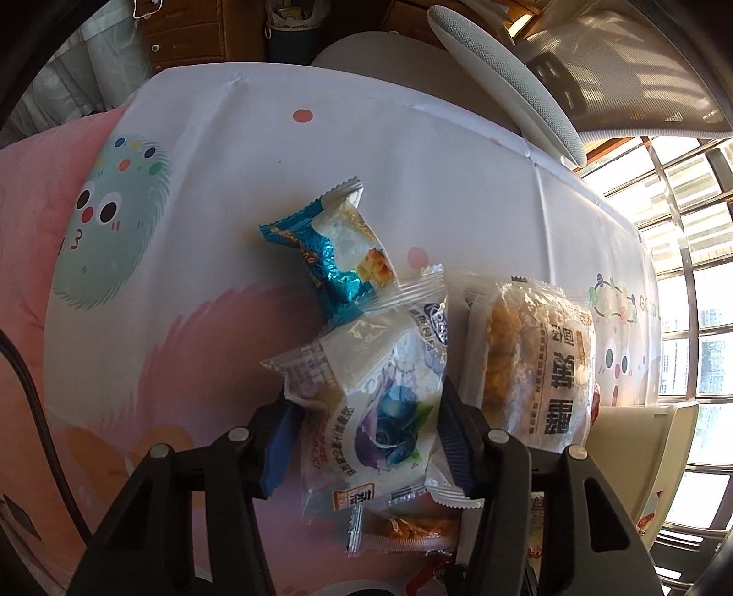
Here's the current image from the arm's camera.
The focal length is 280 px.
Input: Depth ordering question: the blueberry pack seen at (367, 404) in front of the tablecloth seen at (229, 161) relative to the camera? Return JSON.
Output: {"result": true}
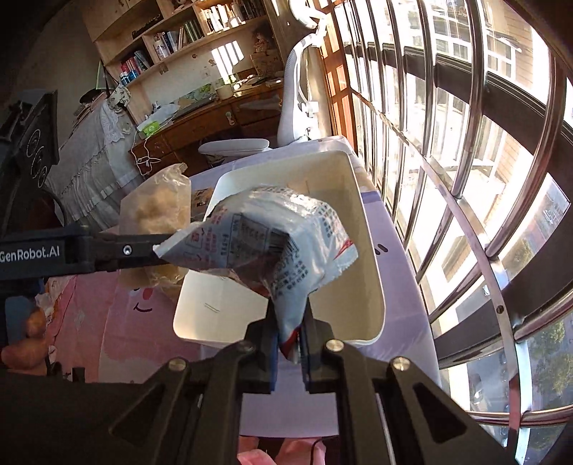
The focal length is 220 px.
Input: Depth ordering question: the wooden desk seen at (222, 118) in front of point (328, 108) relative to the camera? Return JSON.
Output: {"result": false}
